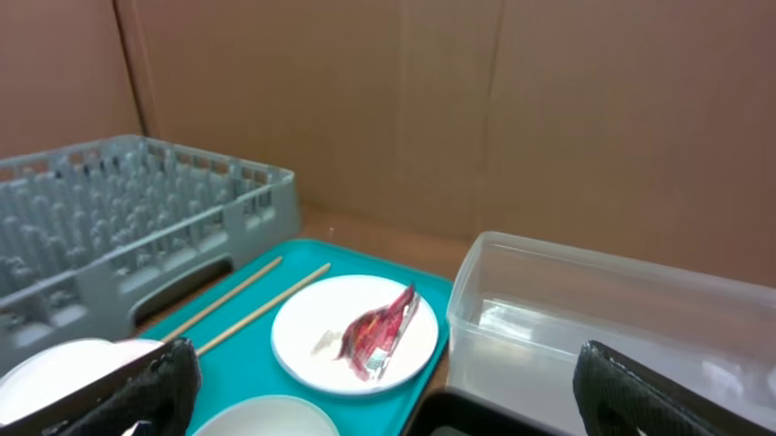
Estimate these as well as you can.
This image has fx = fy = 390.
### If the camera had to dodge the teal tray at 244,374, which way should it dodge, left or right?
right

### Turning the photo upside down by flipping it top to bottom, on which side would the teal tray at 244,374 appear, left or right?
left

